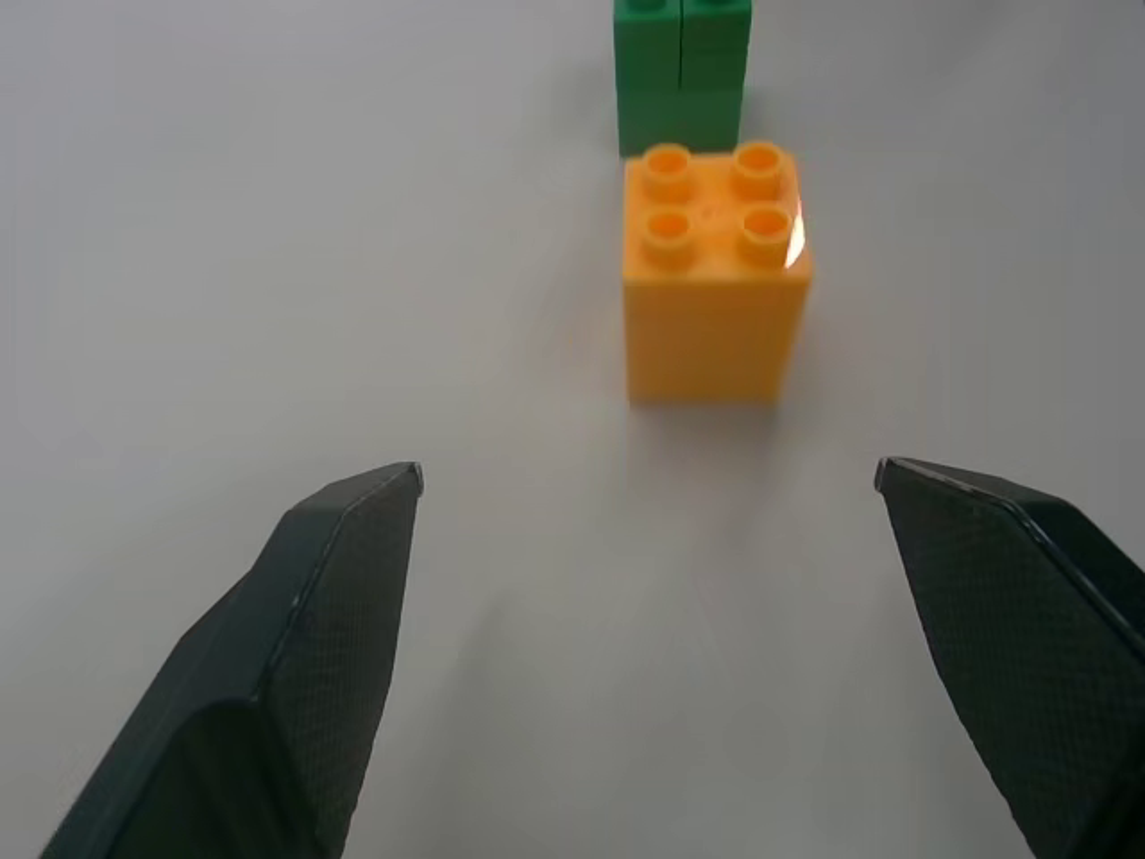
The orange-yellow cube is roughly 3.2 cm across.
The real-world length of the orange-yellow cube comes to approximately 4.9 cm.
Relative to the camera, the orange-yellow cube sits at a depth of 12.4 cm.
